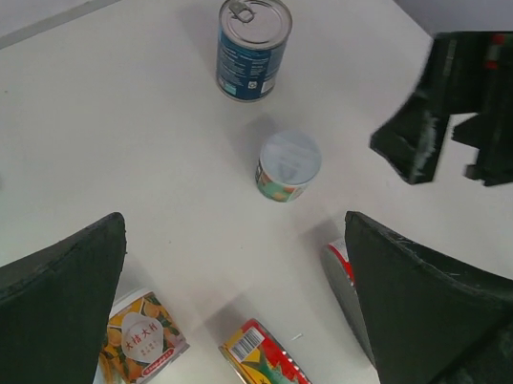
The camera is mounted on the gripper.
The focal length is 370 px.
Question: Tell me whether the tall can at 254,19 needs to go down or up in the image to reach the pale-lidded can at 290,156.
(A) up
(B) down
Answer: (B)

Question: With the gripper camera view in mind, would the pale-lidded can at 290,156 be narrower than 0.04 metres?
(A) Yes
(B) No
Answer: (B)

